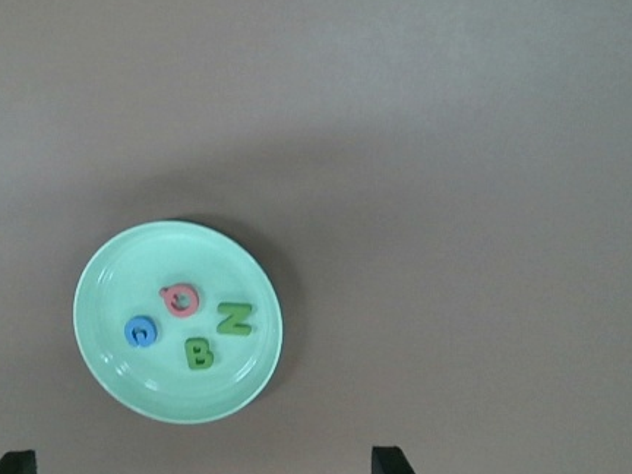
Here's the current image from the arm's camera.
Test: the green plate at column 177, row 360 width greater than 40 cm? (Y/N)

N

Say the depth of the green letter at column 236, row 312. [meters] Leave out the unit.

0.530

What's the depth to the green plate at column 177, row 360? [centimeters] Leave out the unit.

55.6

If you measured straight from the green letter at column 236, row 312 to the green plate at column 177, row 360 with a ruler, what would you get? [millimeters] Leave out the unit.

81

